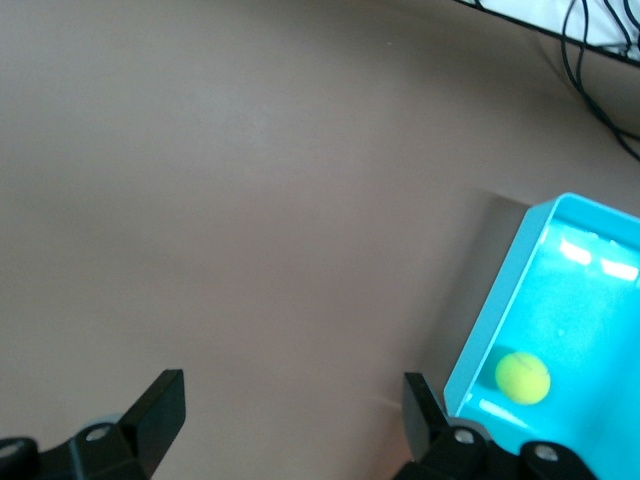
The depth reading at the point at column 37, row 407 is 63.7 cm.
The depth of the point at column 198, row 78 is 57.7 cm.
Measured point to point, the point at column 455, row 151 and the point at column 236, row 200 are 32.4 cm apart.
